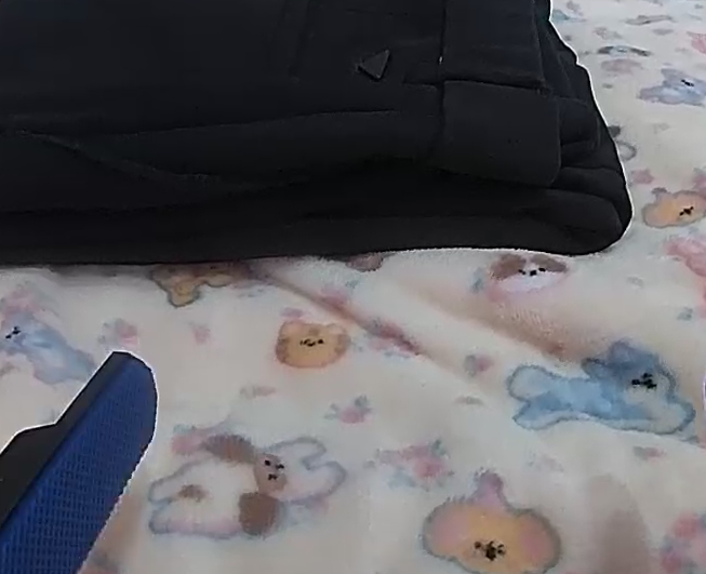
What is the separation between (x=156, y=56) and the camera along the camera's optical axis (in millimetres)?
277

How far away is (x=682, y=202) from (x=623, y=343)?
8.6cm

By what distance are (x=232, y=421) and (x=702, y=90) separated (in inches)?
10.54

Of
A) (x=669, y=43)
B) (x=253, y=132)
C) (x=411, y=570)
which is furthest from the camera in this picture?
(x=669, y=43)

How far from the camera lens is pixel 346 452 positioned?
153 mm

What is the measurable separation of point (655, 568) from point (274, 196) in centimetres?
15.3

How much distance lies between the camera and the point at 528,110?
0.213 metres

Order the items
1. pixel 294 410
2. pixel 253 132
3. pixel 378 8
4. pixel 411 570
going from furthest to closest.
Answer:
1. pixel 378 8
2. pixel 253 132
3. pixel 294 410
4. pixel 411 570

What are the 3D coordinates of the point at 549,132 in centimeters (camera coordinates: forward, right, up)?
(20.9, 6.5, 5.0)

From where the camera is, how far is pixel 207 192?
204 mm

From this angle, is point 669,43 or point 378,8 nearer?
point 378,8

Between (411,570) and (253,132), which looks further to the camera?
(253,132)

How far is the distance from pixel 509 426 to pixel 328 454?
0.144 ft

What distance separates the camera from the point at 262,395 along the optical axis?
183mm

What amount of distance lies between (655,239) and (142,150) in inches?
6.77

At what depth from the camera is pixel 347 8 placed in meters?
0.284

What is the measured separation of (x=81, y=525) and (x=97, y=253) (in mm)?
145

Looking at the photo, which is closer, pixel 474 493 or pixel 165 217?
pixel 474 493

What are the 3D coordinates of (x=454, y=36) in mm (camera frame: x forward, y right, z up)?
(262, 42, 105)

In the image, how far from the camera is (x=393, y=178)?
0.207 meters

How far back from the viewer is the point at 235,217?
21.2cm

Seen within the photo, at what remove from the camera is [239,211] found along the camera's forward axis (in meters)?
0.211

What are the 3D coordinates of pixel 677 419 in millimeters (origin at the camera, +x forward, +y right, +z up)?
(154, 81, -37)
